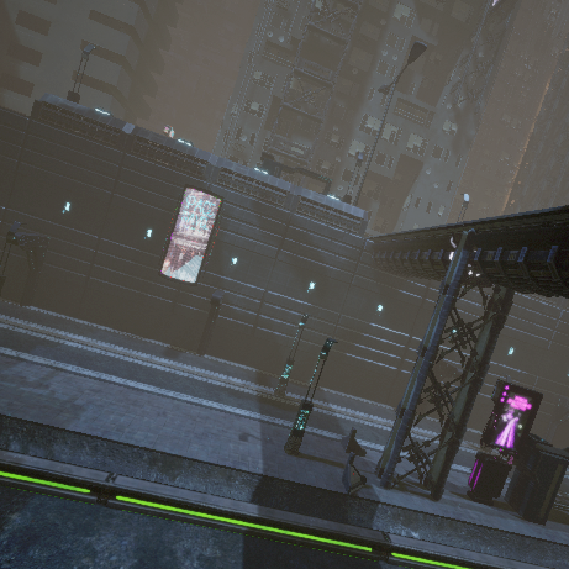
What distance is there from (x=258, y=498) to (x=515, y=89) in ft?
269

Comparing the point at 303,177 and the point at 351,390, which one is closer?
the point at 351,390

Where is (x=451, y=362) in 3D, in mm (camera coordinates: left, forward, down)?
(-13612, 31068, 6378)

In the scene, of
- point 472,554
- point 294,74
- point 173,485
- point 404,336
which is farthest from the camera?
point 294,74

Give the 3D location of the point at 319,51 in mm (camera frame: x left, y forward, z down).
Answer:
(-3681, 41475, -23828)

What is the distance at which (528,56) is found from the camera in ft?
229

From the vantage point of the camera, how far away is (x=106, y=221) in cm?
2840

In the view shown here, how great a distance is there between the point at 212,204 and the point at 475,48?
34.0 m

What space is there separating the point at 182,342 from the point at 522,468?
896 inches

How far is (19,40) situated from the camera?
132 ft

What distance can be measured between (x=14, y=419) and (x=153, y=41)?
45.8 m

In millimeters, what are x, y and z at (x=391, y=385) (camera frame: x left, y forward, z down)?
(-8779, 31243, 8276)

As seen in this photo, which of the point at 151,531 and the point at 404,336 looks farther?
the point at 404,336

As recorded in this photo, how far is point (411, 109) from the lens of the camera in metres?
44.7

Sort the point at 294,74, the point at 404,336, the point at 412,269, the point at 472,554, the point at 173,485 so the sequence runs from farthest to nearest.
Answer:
the point at 294,74, the point at 404,336, the point at 412,269, the point at 472,554, the point at 173,485

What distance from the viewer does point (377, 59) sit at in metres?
43.0

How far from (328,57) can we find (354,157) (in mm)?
10259

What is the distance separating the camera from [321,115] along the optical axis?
40.5 metres

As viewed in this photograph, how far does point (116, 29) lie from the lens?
135 ft

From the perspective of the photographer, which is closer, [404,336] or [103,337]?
[103,337]

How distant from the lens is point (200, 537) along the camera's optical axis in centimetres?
1257

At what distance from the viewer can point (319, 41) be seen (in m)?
40.9

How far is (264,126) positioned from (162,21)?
18.0 m
